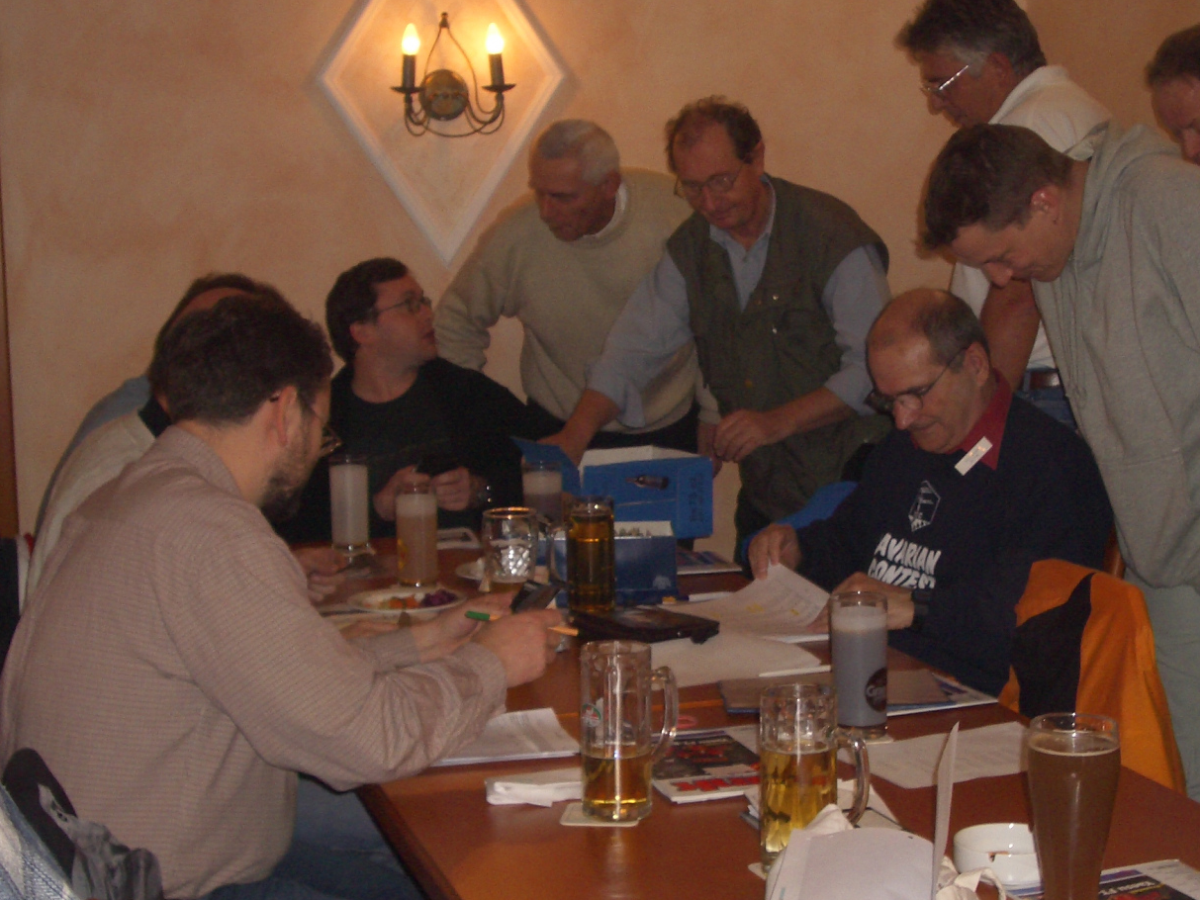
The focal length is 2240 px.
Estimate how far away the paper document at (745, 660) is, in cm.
350.2
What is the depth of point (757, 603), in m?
3.822
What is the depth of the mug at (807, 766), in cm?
243.8
